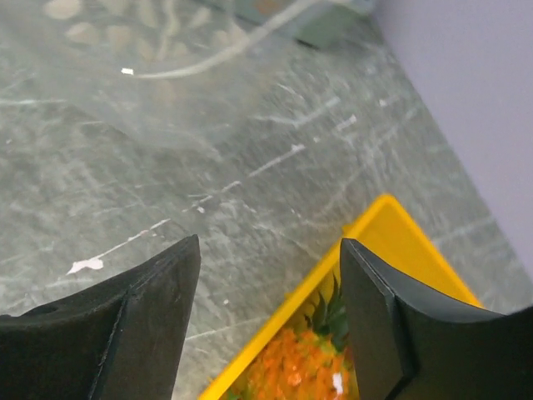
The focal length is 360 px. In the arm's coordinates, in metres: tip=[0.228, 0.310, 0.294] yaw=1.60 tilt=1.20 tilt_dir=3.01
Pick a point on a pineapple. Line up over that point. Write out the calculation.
Pineapple: pixel (300, 370)
Where the gripper would land: (180, 285)
Gap right in the picture ≈ 0.104 m
Gap up in the picture ≈ -0.080 m
Picture right, in the arm's axes = (cos(yaw), sin(yaw)) = (cos(1.60), sin(1.60)) = (-0.029, 1.000)
Picture up, in the arm's axes = (-sin(yaw), cos(yaw)) = (-1.000, -0.029)
Move = gap right · picture right + gap up · picture up = 0.104 · (-0.029, 1.000) + (-0.080) · (-1.000, -0.029) = (0.077, 0.106) m
New position = tip + move = (0.228, 0.310) + (0.077, 0.106) = (0.305, 0.416) m
Distance to move = √(0.077² + 0.106²) = 0.131 m
Lined up to begin with (within 0.02 m)? 0.131 ≥ 0.02, so no
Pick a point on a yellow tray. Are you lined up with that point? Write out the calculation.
Yellow tray: pixel (384, 228)
Where the gripper would land: (180, 285)
Gap right in the picture ≈ 0.267 m
Gap up in the picture ≈ 0.084 m
Picture right, in the arm's axes = (cos(yaw), sin(yaw)) = (cos(1.60), sin(1.60)) = (-0.029, 1.000)
Picture up, in the arm's axes = (-sin(yaw), cos(yaw)) = (-1.000, -0.029)
Move = gap right · picture right + gap up · picture up = 0.267 · (-0.029, 1.000) + 0.084 · (-1.000, -0.029) = (-0.092, 0.265) m
New position = tip + move = (0.228, 0.310) + (-0.092, 0.265) = (0.136, 0.575) m
Distance to move = √((-0.092)² + 0.265²) = 0.281 m
Lined up (within 0.02 m)? 0.281 ≥ 0.02, so no
